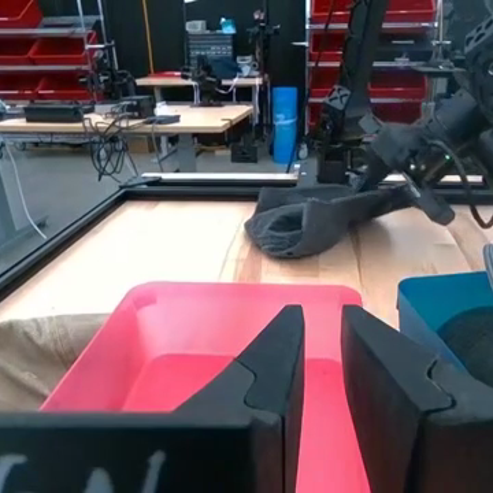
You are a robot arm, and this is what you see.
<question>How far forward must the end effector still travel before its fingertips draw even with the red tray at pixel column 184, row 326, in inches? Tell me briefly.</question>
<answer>9.2 inches from the fingertips.</answer>
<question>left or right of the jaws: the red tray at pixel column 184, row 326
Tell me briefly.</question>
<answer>My answer: left.</answer>
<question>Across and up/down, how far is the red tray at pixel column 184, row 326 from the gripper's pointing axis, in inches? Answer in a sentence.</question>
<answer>Shift 3.7 inches left and 5.2 inches down.</answer>
